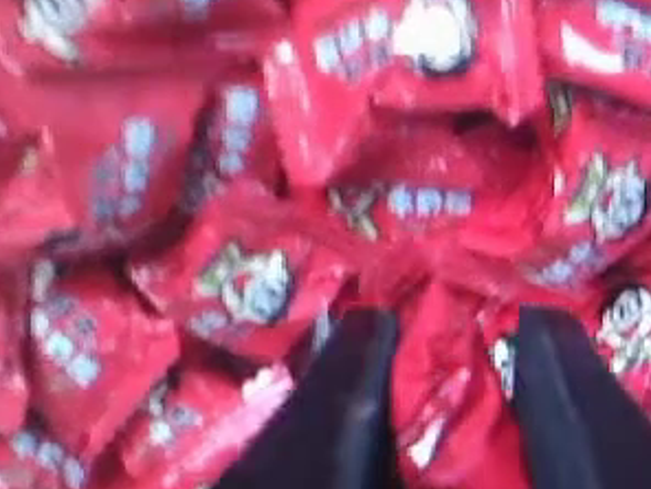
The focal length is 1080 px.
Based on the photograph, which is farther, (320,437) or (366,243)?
(366,243)

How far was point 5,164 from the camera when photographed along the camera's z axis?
0.558ft

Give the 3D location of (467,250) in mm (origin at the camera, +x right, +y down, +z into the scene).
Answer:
(22, 1, 170)

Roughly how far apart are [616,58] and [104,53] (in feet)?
0.24

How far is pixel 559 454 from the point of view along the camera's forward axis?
8.9 centimetres

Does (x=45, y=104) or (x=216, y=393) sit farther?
(x=216, y=393)

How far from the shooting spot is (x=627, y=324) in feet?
0.58

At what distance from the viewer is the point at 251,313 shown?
0.17 m

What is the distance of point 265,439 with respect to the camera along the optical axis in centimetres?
9.1

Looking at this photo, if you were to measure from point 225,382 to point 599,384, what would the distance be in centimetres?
9.3

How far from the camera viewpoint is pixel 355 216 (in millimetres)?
175

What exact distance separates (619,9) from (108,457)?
110 millimetres

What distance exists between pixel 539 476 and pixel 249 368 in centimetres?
9.2

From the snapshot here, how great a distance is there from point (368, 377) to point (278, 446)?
0.01 m

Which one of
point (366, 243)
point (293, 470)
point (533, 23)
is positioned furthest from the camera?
point (366, 243)

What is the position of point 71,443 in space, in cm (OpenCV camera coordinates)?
(-4.0, 3.1, 18.8)

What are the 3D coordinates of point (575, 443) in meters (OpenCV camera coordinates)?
(0.020, 0.016, 0.088)

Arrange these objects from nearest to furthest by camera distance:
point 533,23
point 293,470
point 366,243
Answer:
point 293,470
point 533,23
point 366,243

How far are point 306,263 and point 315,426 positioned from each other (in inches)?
3.19

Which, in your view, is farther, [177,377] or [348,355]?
[177,377]

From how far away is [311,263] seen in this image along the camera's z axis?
173 millimetres

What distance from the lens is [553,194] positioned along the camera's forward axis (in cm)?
15.9

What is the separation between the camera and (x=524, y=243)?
0.16 m
